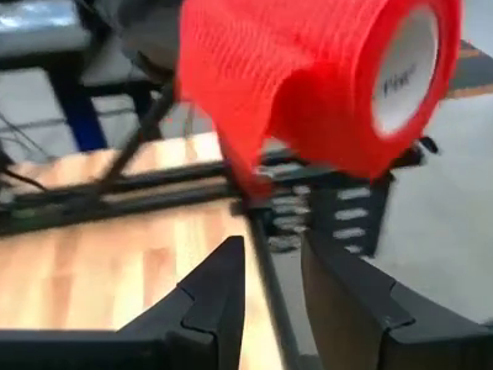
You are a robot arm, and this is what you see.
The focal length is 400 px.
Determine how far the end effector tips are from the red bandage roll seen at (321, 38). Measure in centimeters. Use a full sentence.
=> The gap from the gripper tips to the red bandage roll seen at (321, 38) is around 5.7 cm.
